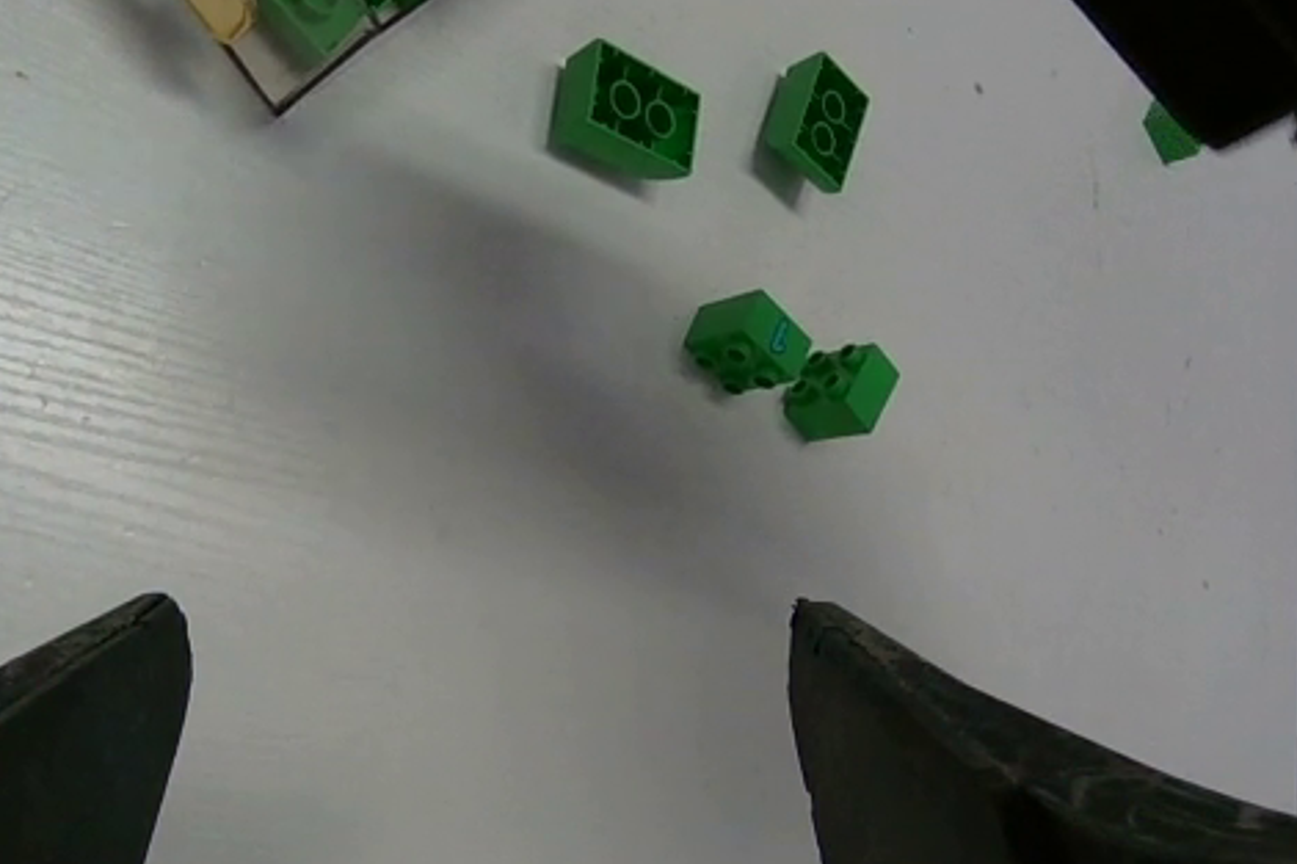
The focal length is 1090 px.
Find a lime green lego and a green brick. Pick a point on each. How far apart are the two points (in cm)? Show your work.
Lime green lego: at (840, 396), depth ≈ 41.5 cm
Green brick: at (743, 338), depth ≈ 38.6 cm
Gap in the image plane ≈ 4.6 cm
Depth gap = 41.5 − 38.6 = 2.9 cm
Straight-line distance = √(gap in the image plane² + depth gap²) = √(4.6² + 2.9²) = 5.4 cm
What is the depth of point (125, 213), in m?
0.294
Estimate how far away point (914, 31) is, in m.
0.503
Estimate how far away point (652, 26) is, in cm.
40.8
